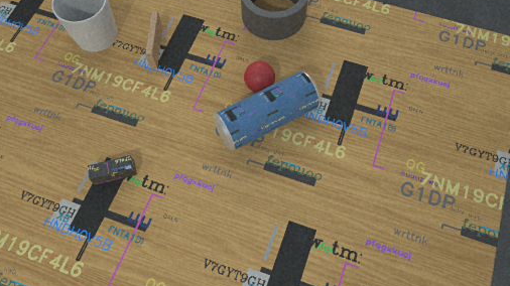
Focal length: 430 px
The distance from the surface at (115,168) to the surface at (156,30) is 21.2 centimetres.
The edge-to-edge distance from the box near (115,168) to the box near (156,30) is 14.5 centimetres.
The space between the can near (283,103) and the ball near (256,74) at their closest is 0.5 centimetres.
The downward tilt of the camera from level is 65 deg.
